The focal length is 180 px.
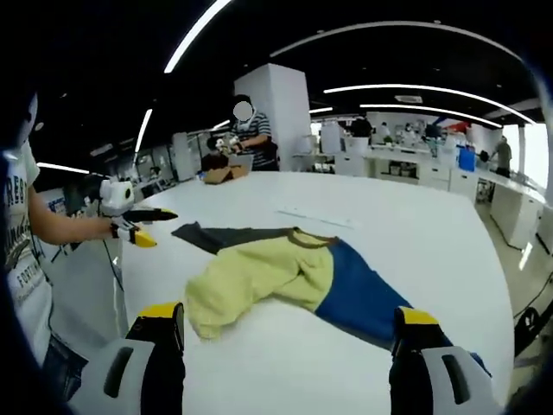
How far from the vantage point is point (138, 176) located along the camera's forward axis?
13.786ft

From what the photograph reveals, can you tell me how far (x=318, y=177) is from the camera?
1062 mm

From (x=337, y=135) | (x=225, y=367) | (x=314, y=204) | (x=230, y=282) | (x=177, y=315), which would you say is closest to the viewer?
(x=177, y=315)

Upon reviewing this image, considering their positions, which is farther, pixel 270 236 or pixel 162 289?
pixel 270 236

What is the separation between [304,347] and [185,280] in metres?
0.292

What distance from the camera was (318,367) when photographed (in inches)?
6.52

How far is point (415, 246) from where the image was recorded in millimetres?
360

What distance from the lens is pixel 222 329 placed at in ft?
0.758

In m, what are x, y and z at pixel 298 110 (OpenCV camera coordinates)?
(0.252, -2.104, 2.981)

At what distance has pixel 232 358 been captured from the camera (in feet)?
0.615

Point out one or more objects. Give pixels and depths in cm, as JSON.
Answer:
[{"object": "cardboard box", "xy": [226, 172], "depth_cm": 133.3}, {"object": "person", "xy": [252, 138], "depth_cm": 165.0}]

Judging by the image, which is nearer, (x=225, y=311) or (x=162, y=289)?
(x=225, y=311)

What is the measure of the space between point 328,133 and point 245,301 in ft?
8.548

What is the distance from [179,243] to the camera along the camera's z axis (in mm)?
516

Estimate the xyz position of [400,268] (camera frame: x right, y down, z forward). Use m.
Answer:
(0.234, 0.094, 0.310)

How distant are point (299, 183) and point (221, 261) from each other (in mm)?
735

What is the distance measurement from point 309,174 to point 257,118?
3.208 ft

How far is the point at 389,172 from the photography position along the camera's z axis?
408.5cm
